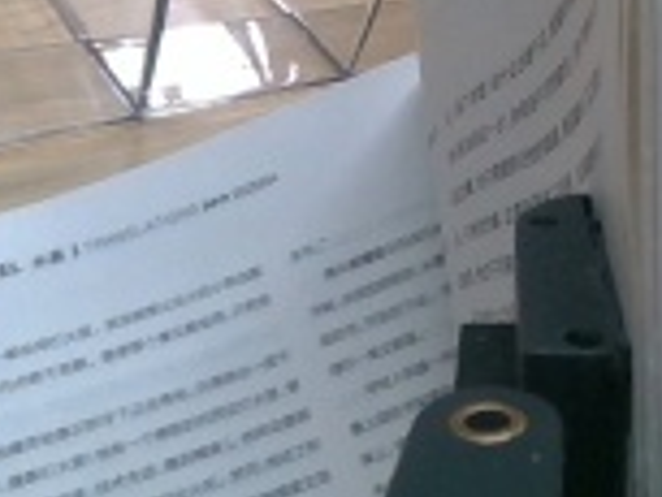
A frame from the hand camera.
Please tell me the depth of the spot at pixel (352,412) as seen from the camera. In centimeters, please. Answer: 21.8
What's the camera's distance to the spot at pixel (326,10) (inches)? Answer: 14.9
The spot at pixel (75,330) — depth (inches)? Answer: 9.3
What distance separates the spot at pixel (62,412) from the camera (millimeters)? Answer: 225
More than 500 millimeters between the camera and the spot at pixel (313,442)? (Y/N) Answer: N
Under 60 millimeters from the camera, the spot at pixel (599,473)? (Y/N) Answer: N
